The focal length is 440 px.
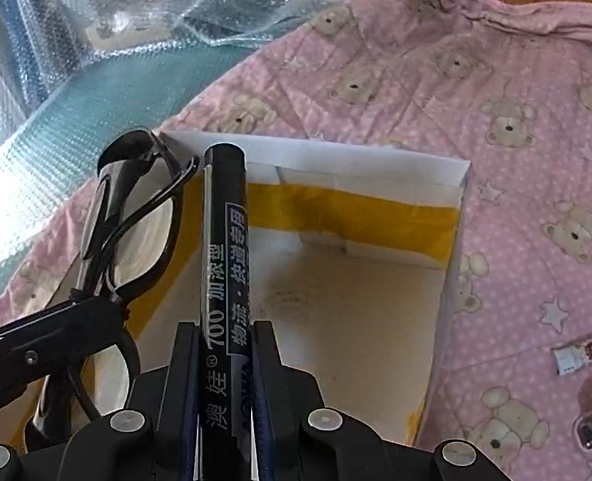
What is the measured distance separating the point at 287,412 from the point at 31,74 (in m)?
0.92

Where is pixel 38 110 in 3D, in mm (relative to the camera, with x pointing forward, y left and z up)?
(674, 462, 239)

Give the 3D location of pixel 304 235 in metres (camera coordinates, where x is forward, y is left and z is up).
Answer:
(0.363, -0.007, 0.004)

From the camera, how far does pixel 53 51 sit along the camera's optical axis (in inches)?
28.41

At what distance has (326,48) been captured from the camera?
48.5 cm

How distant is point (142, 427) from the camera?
0.07m

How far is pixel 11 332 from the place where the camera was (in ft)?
0.39

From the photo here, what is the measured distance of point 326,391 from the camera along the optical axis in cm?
30.0

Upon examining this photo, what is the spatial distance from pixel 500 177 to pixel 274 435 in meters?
0.36

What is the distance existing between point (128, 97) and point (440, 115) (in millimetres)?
454

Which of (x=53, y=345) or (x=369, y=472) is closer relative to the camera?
(x=369, y=472)

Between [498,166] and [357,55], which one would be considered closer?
[498,166]

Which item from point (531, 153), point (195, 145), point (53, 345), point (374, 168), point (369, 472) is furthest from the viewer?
point (531, 153)

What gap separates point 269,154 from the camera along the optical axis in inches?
11.58

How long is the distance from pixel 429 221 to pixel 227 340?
214 mm

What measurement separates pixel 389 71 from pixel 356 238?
0.761ft

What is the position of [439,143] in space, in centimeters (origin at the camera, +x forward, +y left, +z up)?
(40.4, -14.1, 9.1)

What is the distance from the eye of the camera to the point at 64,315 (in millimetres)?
133

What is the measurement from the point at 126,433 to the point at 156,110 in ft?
1.85

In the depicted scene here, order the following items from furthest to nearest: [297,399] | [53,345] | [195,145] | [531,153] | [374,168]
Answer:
1. [531,153]
2. [195,145]
3. [374,168]
4. [53,345]
5. [297,399]

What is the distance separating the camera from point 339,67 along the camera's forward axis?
0.48m

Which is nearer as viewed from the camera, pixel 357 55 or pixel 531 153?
pixel 531 153

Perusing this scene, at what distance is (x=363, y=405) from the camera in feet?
0.95
